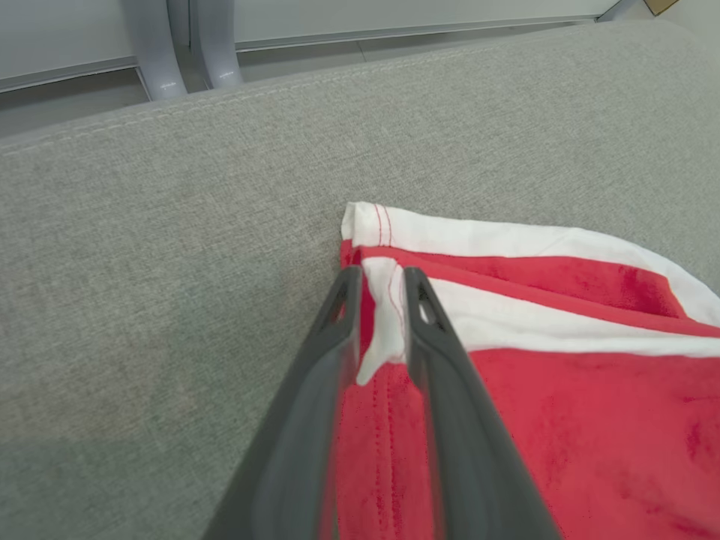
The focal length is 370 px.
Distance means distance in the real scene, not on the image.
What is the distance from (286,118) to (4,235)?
10.5 cm

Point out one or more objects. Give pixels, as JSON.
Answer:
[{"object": "white hem", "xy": [377, 331]}]

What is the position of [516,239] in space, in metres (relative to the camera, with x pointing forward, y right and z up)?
(0.187, 0.081, 0.016)

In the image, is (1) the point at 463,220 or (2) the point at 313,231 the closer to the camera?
(2) the point at 313,231

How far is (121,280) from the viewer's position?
12.5cm

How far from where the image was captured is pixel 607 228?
228 millimetres

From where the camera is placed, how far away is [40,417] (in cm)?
10.8

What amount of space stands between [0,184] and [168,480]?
10.6 cm

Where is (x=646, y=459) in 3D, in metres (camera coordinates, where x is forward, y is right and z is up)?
(0.172, 0.140, -0.093)

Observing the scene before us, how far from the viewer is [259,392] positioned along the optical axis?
0.433ft

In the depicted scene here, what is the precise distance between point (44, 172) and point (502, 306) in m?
0.17

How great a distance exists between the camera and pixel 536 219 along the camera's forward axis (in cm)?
20.6

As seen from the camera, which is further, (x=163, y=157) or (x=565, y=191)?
(x=565, y=191)

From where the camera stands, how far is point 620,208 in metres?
0.24

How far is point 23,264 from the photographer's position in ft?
0.38

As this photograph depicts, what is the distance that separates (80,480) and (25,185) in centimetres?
9.2

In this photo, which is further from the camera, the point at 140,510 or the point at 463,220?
the point at 463,220

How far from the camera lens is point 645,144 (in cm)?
25.7
